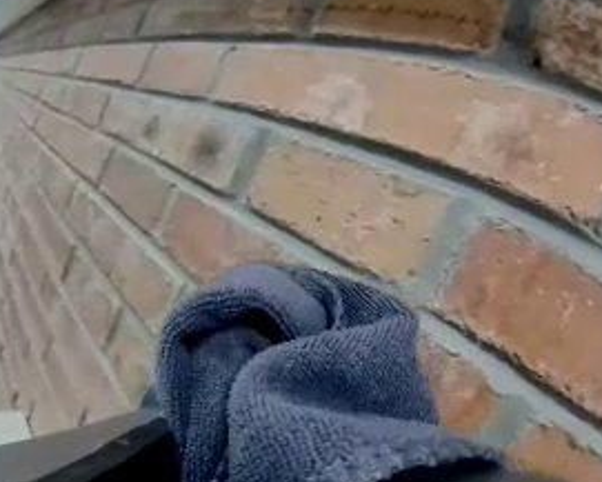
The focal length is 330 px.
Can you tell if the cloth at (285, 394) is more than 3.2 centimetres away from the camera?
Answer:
yes
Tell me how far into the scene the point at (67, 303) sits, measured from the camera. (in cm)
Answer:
30.4 centimetres
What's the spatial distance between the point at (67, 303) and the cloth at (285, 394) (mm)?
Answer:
337 millimetres
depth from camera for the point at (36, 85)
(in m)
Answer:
0.538 metres
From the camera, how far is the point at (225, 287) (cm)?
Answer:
9.5 centimetres
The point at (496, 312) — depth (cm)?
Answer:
13.3 centimetres
